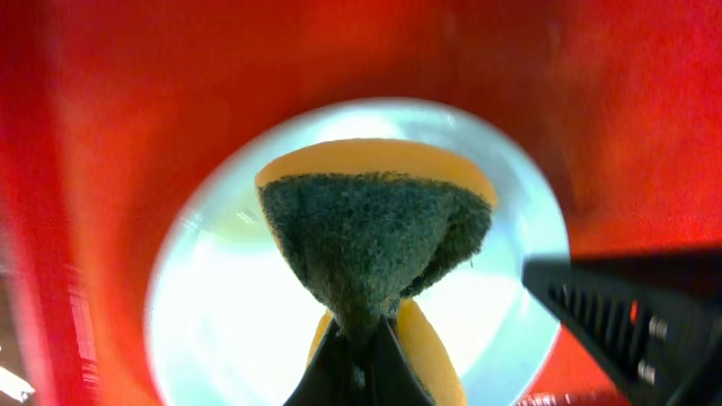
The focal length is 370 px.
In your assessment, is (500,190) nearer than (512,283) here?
Yes

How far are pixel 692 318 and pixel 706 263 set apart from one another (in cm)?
2.2

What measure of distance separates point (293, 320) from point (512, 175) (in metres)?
0.125

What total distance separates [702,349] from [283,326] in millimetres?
159

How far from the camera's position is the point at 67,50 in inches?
4.92

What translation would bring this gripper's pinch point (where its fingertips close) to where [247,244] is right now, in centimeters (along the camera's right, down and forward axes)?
(-4.8, -1.7, 6.2)

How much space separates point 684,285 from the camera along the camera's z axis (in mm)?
124

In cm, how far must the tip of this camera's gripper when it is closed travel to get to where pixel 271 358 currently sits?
10.0

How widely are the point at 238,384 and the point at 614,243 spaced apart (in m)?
0.219

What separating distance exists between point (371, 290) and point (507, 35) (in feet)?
0.461

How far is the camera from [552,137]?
18.3cm

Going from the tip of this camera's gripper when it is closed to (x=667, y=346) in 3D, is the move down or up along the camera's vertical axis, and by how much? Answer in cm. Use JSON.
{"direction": "down", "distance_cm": 2.0}

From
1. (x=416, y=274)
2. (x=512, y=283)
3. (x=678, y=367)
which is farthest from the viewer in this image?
(x=512, y=283)

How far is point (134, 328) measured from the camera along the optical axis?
156mm

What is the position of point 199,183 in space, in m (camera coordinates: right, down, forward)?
(-0.066, -0.008, 0.147)

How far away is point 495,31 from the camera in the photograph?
161mm

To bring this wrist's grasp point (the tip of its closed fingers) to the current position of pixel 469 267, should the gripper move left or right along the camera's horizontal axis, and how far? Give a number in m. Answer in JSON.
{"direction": "right", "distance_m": 0.057}

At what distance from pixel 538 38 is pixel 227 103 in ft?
0.460

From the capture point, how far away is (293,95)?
0.147 m

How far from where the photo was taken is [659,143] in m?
0.201

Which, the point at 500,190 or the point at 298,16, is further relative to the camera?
the point at 500,190

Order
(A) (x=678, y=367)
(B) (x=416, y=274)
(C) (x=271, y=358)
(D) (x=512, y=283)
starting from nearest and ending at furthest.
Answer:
1. (B) (x=416, y=274)
2. (A) (x=678, y=367)
3. (C) (x=271, y=358)
4. (D) (x=512, y=283)

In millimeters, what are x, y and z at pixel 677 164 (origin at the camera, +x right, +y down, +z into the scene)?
(181, -23, 208)

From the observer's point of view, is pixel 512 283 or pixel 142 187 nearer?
pixel 142 187

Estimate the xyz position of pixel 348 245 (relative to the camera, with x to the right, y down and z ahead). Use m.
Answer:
(-0.003, 0.009, 0.079)

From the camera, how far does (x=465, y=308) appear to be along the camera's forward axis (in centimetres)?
19.6

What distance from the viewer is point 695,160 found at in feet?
0.690
